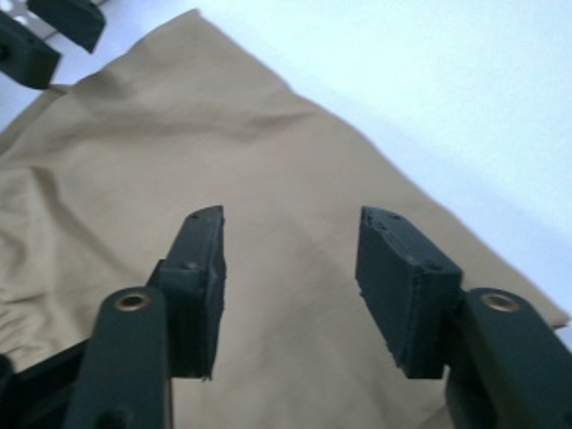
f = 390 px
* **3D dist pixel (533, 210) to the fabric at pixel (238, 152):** 156 millimetres.
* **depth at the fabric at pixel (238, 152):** 229 millimetres.
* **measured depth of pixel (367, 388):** 170 millimetres.
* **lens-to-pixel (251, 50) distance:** 275 millimetres.
